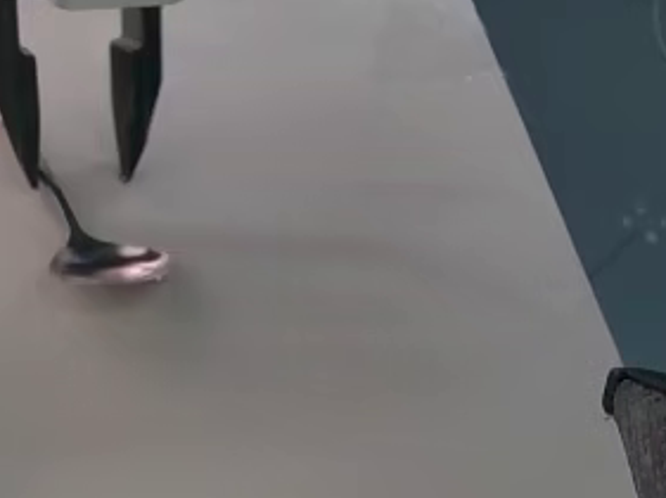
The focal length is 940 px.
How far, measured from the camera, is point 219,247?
33.6 cm

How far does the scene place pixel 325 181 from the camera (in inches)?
14.51

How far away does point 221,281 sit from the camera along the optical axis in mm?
327

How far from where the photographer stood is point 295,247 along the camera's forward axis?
342 millimetres

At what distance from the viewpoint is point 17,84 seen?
0.312 meters

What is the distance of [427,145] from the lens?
1.293ft

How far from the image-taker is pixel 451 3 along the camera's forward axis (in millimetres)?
471

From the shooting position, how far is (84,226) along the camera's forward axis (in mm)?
333

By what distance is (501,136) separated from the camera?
1.334 feet
